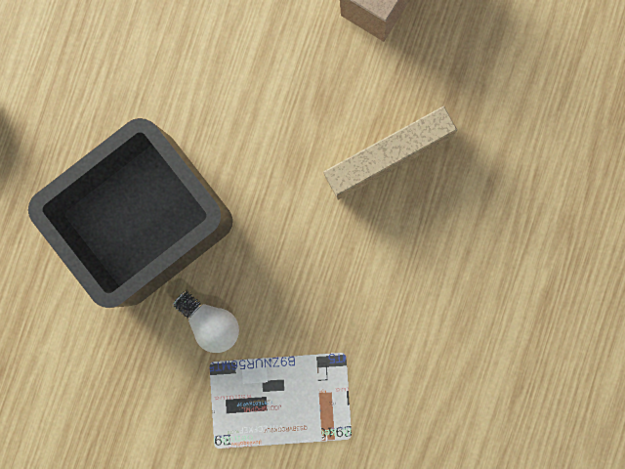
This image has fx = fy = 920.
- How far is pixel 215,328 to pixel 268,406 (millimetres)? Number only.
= 64
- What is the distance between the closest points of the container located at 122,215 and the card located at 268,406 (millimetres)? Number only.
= 57
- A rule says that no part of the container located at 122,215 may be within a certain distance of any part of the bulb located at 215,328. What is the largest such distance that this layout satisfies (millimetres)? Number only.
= 13
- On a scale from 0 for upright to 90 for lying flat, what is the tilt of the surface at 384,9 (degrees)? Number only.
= 89
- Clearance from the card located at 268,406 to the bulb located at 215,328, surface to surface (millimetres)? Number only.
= 10
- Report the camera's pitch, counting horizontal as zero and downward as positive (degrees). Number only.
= 86
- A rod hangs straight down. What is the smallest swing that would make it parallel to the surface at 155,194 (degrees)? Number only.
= 90
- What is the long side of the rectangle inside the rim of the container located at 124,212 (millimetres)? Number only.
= 74
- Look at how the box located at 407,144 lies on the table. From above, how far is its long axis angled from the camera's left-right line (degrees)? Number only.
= 29
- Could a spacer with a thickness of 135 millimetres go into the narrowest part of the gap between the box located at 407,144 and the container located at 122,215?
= No
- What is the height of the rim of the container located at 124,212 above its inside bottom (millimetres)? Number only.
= 42
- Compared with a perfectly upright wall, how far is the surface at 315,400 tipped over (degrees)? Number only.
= 90
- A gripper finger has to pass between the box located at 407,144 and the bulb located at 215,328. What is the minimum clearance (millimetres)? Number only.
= 96
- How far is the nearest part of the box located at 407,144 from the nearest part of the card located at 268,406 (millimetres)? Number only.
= 96
